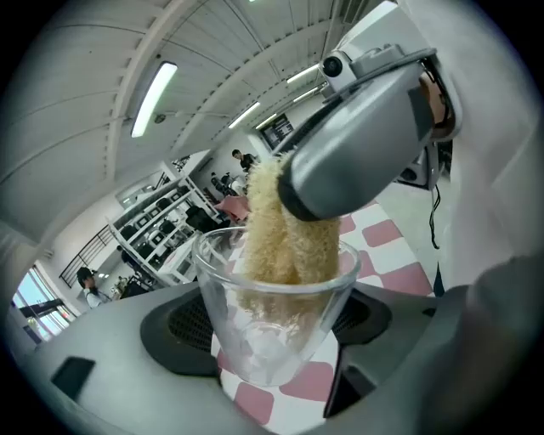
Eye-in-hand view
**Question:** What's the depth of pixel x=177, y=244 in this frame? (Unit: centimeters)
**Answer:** Close to 477.4 cm.

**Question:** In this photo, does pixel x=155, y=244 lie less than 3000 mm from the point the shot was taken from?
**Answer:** yes

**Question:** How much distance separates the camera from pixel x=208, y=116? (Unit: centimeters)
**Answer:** It's about 264.5 cm away.

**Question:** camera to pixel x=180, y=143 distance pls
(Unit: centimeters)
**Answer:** It's 270.7 cm away.

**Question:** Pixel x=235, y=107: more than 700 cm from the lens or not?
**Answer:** no

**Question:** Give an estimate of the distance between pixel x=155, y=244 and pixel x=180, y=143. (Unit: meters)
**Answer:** Best guess: 2.657 m.

